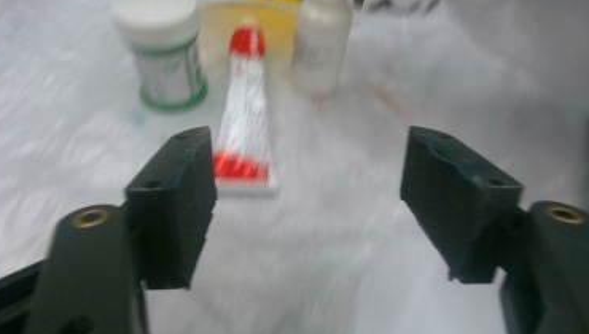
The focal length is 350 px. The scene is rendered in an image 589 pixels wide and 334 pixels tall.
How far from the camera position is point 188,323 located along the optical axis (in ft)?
0.428

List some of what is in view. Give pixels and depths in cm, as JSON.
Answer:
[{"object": "tube", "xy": [244, 110], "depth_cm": 19.0}, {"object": "small white bottle", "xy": [320, 35], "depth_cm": 18.7}, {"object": "jar", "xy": [163, 51], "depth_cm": 16.9}]

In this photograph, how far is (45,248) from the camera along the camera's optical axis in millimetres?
141

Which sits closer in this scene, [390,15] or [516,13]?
[516,13]

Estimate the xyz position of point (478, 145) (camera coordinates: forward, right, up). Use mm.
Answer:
(203, 108, 13)

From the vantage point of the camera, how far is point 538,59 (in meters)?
0.181

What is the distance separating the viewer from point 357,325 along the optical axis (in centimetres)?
13.7

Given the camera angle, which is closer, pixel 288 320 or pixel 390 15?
pixel 288 320

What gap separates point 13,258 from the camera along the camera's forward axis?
0.138 m

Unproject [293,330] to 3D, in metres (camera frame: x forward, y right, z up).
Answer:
(0.133, 0.000, -0.064)

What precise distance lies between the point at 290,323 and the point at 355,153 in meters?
0.096

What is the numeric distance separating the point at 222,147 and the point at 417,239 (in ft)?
0.349

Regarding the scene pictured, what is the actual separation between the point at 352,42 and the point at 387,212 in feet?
0.466

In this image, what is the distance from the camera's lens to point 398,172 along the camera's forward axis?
0.185 meters

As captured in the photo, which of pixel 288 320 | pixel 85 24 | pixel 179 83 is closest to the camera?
pixel 288 320

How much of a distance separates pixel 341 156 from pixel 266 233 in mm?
61

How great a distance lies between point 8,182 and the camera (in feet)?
0.515

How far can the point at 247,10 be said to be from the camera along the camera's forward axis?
26.5 centimetres
